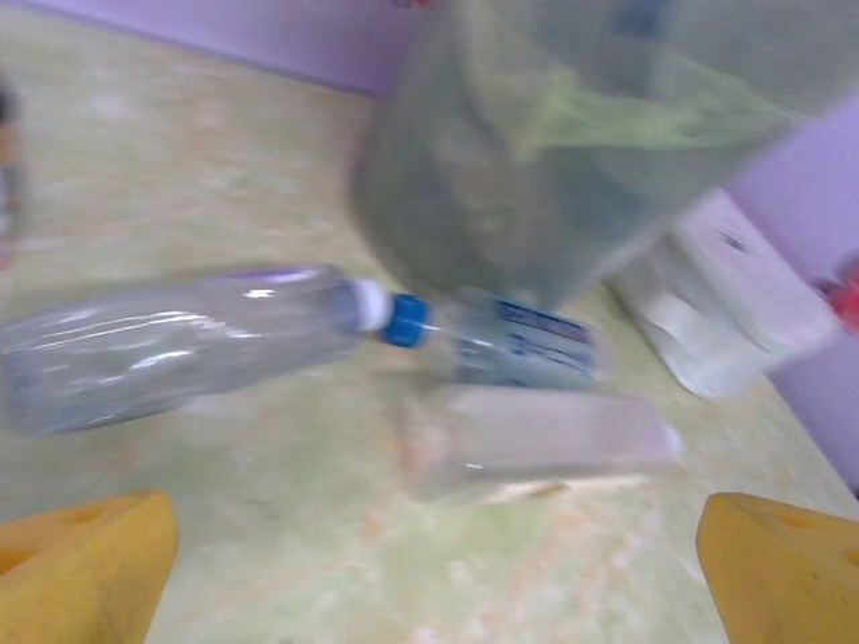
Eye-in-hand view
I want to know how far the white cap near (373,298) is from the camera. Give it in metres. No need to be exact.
0.30 metres.
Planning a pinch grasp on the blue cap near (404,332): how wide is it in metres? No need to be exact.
0.02 metres.
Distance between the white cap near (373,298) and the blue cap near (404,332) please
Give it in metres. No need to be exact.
0.03 metres.
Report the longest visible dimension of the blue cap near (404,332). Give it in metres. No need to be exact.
0.03 metres.
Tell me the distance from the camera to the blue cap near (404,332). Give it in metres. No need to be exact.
0.31 metres.
